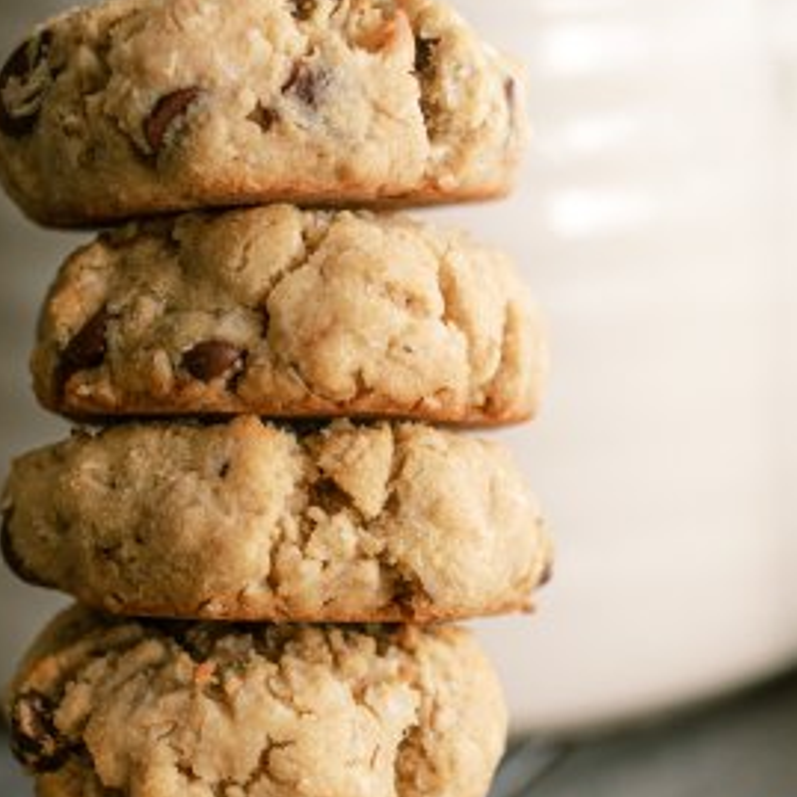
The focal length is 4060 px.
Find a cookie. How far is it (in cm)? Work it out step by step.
Position in the image: (277, 522)
Edges: (4, 511), (543, 528)
Size in the image = √((543 − 4)² + (528 − 511)²) = 539 px
Actual size ≈ 5.9 cm
Distance = focal length × actual size ÷ size in the image = 4060 × 5.9 ÷ 539 = 44.4 cm
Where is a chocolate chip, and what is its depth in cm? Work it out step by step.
Position in the image: (22, 87)
Edges: (7, 134), (39, 31)
Size in the image = √((39 − 7)² + (134 − 31)²) = 108 px
Actual size ≈ 1.2 cm
Distance = focal length × actual size ÷ size in the image = 4060 × 1.2 ÷ 108 = 45.1 cm
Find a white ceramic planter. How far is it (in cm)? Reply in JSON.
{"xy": [614, 226], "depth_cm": 56.4}
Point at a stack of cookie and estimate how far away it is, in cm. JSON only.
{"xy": [262, 519], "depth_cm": 44.0}
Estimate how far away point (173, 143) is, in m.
0.436
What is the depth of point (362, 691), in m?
0.450
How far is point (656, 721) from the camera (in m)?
0.599
